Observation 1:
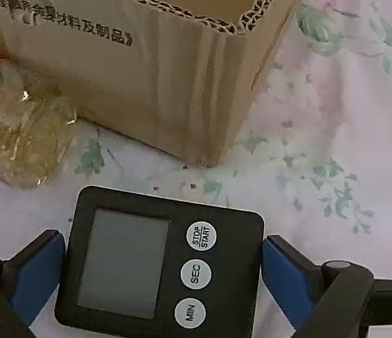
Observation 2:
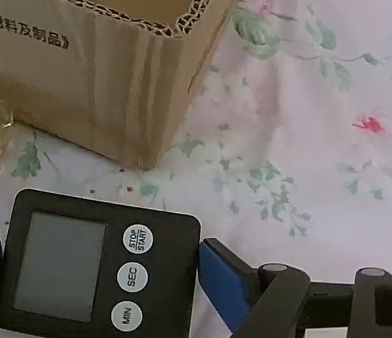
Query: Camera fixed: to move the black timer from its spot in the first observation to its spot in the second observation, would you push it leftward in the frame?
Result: Yes.
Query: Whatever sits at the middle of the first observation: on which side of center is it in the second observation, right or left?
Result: Left.
